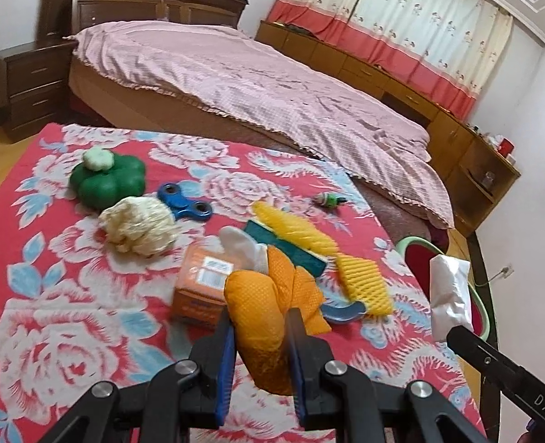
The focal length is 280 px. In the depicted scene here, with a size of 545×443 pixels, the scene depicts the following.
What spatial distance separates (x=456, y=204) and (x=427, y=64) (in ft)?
5.41

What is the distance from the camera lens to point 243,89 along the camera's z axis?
929mm

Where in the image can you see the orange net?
(264,306)

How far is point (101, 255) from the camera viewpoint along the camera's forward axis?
0.733 ft

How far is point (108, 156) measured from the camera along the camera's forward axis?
272mm

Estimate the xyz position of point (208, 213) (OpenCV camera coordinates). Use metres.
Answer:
(-0.071, -0.009, 0.306)

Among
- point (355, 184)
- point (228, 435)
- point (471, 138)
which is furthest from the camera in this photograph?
point (471, 138)

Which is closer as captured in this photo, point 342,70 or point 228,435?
point 228,435

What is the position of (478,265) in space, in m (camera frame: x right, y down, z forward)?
(1.569, 0.296, 1.693)

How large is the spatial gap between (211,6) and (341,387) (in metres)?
2.84

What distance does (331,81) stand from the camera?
189.3 cm

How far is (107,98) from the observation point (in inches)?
40.67

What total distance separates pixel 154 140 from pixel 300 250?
292 mm

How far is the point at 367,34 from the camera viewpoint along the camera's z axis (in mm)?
2606

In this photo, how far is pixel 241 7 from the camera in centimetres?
228.3

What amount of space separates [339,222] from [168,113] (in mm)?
815

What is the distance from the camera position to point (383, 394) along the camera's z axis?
0.215 ft

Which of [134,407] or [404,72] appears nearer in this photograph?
[134,407]
